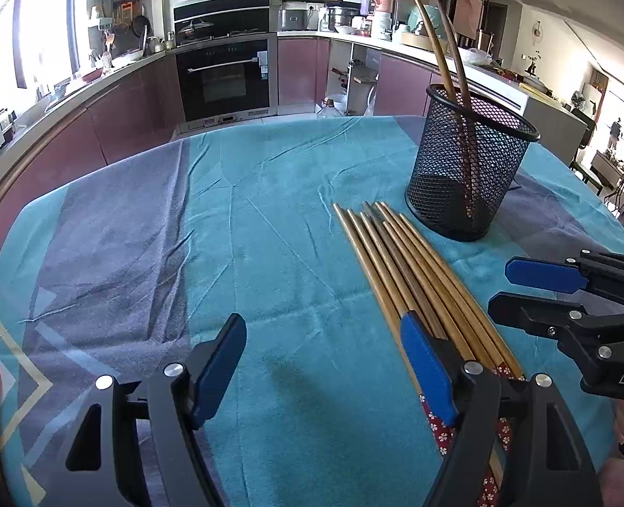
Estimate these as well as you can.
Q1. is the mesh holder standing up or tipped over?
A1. it's standing upright on the table.

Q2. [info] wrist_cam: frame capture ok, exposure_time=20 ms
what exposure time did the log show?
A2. the log shows an exposure time of 20 ms.

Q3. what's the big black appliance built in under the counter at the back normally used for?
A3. it's an oven, so it's normally used for baking and roasting food.

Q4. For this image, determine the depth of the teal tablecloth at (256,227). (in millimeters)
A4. approximately 182 mm

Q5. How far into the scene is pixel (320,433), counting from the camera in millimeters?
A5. approximately 99 mm

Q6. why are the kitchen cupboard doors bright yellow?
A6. they aren't yellow, the cupboard doors are a purplish-pink colour.

